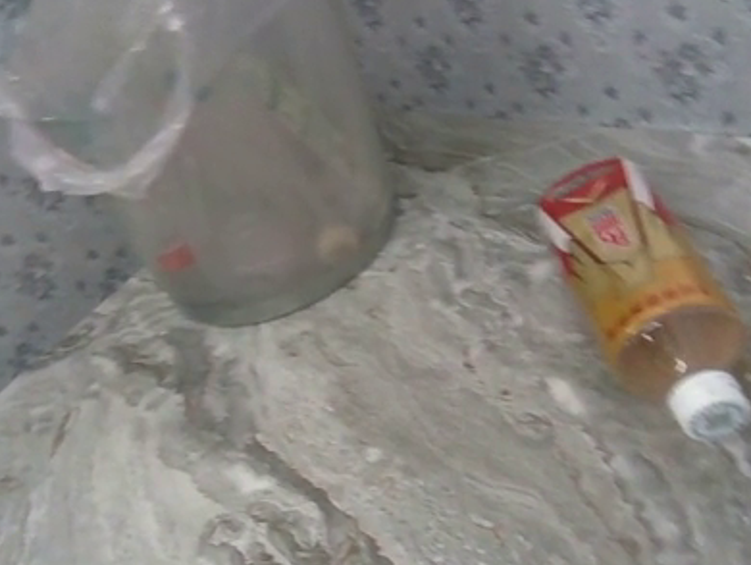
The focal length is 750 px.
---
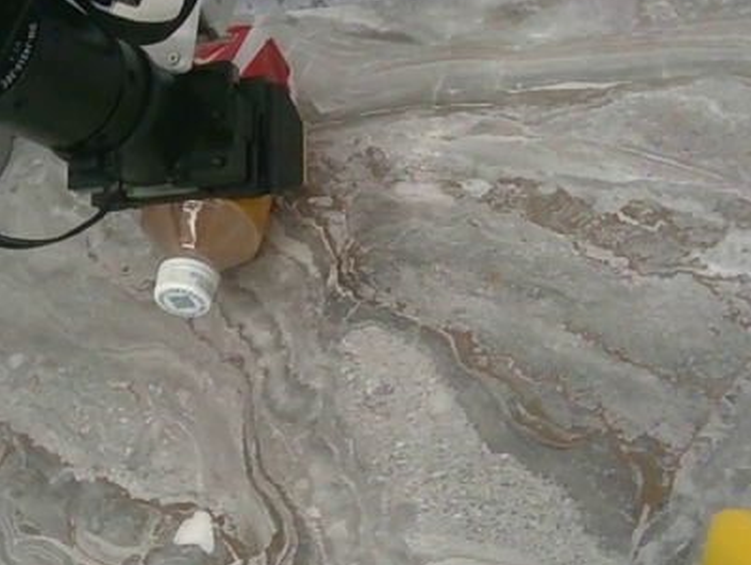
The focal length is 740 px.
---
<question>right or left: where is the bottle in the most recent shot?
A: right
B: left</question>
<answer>B</answer>
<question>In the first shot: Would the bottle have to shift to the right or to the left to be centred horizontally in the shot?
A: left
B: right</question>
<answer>A</answer>
